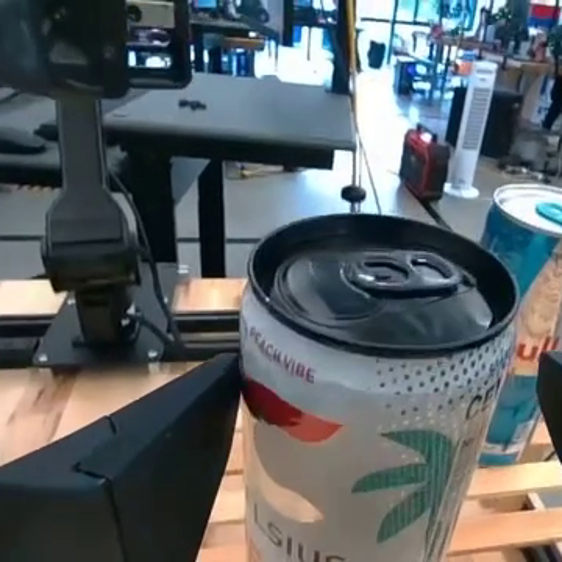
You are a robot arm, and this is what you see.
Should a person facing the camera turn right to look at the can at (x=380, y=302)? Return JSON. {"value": "no"}
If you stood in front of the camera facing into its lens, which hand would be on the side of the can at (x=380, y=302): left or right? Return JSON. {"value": "left"}
